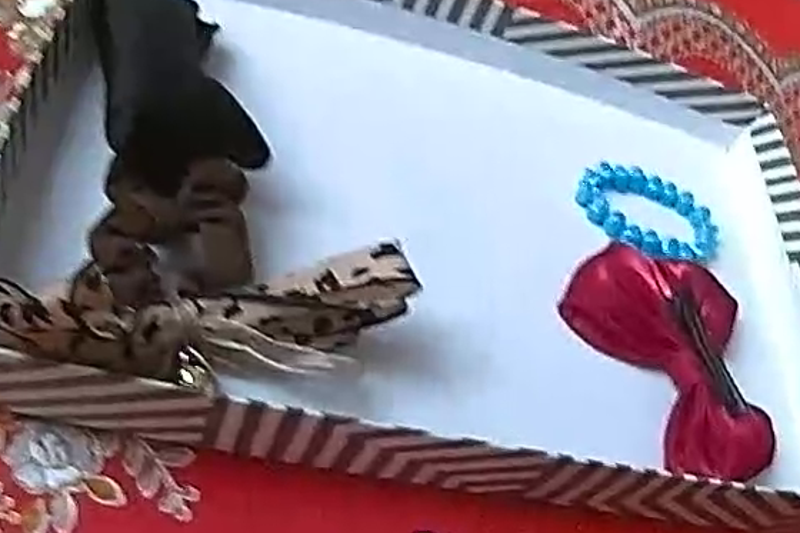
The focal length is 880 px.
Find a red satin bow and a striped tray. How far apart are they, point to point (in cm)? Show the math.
Red satin bow: pixel (650, 312), depth ≈ 33.8 cm
Striped tray: pixel (317, 422), depth ≈ 24.1 cm
Offset across the image ≈ 12.4 cm
Depth offset = 33.8 − 24.1 = 9.7 cm
Distance = √(offset across the image² + depth offset²) = √(12.4² + 9.7²) = 15.7 cm
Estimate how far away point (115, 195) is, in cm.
28.4
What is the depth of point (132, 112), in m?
0.260
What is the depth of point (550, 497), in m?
0.283
